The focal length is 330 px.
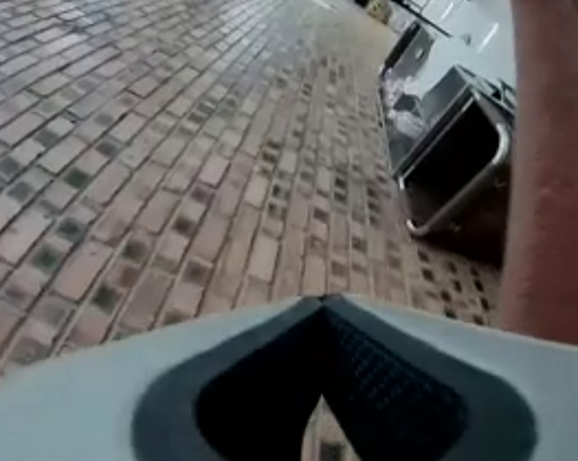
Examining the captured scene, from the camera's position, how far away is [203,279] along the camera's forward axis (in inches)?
25.51

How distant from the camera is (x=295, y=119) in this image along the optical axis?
118.5cm

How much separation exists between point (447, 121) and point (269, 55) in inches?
36.24

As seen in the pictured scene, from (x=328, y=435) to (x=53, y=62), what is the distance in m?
1.091

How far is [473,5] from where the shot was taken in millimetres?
2907

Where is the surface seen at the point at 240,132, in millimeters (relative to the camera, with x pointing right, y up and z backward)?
(-151, 291, -973)

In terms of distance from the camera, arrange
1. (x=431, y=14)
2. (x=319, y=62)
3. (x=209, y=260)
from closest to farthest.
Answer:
(x=209, y=260)
(x=319, y=62)
(x=431, y=14)

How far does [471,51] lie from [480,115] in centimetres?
41.2

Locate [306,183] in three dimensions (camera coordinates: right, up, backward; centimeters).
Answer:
(5.1, 13.8, -97.9)

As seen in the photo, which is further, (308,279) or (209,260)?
(308,279)

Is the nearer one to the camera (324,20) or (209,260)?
(209,260)

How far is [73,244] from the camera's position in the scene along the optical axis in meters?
0.556

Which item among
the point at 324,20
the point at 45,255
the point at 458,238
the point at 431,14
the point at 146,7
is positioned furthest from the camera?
the point at 431,14

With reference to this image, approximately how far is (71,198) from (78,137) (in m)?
0.175

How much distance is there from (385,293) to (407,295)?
7.7 centimetres

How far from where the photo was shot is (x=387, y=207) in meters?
1.101

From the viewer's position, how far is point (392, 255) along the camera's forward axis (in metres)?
0.955

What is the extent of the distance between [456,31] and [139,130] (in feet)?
12.935

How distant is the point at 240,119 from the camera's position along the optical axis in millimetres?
1016

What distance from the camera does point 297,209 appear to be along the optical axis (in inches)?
35.09

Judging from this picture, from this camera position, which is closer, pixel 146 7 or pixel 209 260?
pixel 209 260

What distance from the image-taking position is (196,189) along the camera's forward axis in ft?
2.516

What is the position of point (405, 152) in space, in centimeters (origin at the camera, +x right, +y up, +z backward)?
(44.2, 28.4, -118.3)
